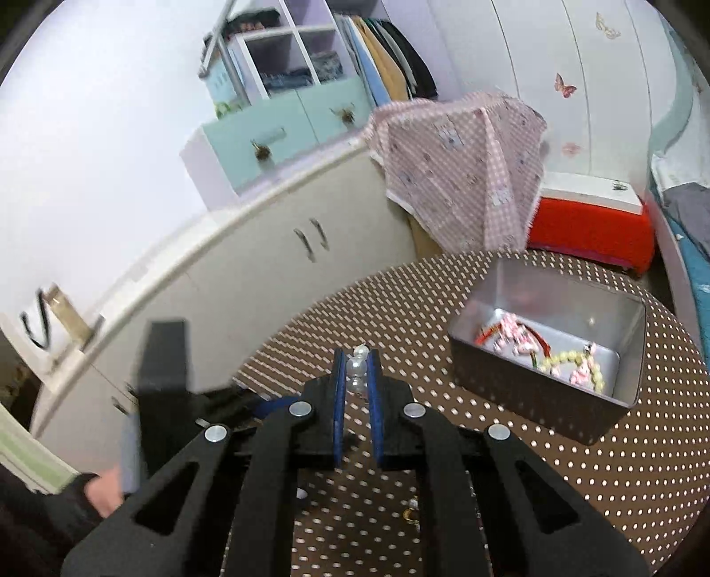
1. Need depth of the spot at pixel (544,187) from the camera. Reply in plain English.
The spot at pixel (544,187) sits 1002 millimeters from the camera.
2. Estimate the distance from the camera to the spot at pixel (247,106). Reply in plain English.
The spot at pixel (247,106) is at a depth of 685 millimeters.
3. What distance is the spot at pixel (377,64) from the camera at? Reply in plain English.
The distance from the camera to the spot at pixel (377,64) is 891 millimeters.
